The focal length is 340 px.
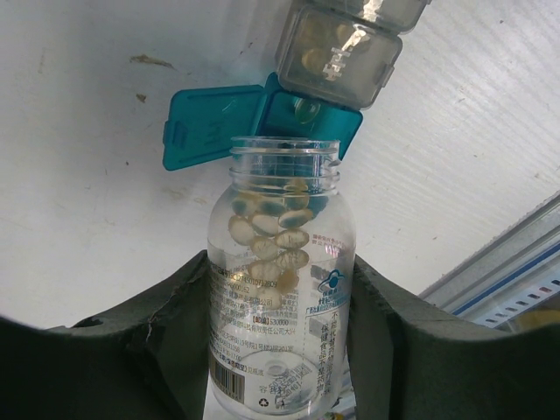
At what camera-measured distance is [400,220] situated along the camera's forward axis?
0.209 meters

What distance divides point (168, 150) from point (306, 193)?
0.045m

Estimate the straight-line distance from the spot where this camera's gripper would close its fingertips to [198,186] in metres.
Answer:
0.059

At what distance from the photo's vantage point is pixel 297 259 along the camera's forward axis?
100 mm

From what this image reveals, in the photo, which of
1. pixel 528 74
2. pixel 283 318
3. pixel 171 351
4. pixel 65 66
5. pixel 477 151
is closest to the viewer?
pixel 171 351

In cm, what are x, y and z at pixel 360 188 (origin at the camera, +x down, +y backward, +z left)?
(-1.4, -18.8, -4.4)

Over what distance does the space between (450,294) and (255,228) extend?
0.237 meters

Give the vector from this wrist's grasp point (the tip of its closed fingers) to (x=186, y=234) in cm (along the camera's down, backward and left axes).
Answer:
(-0.6, -4.9, 5.4)

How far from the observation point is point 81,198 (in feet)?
0.570

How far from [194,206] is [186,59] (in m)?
0.077

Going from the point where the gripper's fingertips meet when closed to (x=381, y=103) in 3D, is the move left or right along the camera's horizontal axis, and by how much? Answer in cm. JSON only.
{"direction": "right", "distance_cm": 4.6}

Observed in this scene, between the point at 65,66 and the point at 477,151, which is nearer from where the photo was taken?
the point at 65,66

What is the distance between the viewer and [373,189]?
19.0cm

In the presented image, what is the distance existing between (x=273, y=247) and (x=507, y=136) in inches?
5.82

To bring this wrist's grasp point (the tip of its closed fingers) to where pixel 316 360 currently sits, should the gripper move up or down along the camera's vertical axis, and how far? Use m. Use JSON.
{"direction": "down", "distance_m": 0.029}

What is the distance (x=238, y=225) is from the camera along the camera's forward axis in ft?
0.342

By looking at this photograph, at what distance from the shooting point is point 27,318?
9.43 inches

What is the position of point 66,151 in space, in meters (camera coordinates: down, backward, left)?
(-0.028, -0.155, 0.098)

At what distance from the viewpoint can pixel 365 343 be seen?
0.100 meters

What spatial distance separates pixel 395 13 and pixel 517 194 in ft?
0.496

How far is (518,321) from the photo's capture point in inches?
12.96

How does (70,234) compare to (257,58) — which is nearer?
(257,58)

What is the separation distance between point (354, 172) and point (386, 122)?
0.030m

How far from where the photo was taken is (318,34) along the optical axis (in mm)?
112

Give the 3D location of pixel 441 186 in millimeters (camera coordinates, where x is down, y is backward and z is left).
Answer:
(-15, -193, -91)

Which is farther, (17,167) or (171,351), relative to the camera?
(17,167)

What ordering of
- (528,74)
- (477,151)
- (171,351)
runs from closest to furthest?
(171,351), (528,74), (477,151)
